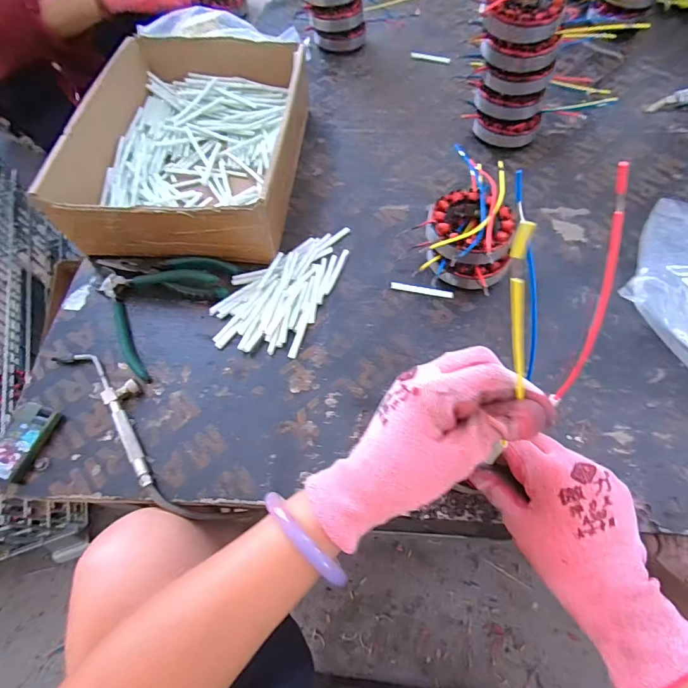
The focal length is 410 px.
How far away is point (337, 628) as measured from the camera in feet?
2.53

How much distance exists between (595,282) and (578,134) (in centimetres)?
26.1

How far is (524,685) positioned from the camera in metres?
0.72

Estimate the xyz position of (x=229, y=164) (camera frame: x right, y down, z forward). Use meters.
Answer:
(-0.152, -0.239, 0.542)

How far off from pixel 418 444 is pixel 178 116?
1.871 ft

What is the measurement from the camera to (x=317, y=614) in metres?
0.78

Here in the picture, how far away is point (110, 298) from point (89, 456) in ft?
0.56

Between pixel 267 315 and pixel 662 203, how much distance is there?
49.2cm

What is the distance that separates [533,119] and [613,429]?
1.350ft

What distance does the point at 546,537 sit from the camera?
245 mm

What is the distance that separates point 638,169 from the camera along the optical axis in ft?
1.74

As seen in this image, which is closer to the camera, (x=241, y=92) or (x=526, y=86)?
(x=526, y=86)

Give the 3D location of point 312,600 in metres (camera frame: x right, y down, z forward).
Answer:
(-0.061, 0.499, 0.790)

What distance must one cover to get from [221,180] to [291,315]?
0.23 m

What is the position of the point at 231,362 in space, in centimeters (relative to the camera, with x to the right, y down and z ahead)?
(-11.4, 1.8, 41.2)

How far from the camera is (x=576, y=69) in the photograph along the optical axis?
0.66 metres

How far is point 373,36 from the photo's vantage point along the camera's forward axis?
702mm

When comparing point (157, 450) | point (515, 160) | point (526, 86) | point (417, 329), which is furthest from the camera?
point (515, 160)

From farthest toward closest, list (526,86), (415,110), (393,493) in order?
(415,110) > (526,86) > (393,493)

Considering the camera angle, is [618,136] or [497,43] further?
[618,136]

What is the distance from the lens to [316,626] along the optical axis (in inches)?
30.33

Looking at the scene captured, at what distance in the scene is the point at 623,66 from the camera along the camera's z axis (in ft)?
2.12

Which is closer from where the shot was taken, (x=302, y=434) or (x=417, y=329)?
(x=302, y=434)
